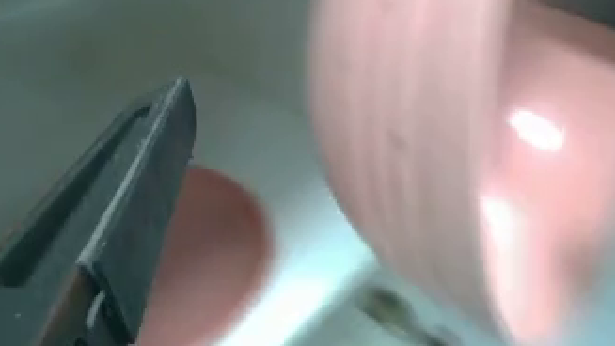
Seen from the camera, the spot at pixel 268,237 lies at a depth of 17.2 in.
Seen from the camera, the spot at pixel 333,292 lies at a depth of 16.8 in.
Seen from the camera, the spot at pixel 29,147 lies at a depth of 20.8 in.
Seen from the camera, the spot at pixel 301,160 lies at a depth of 20.8 in.
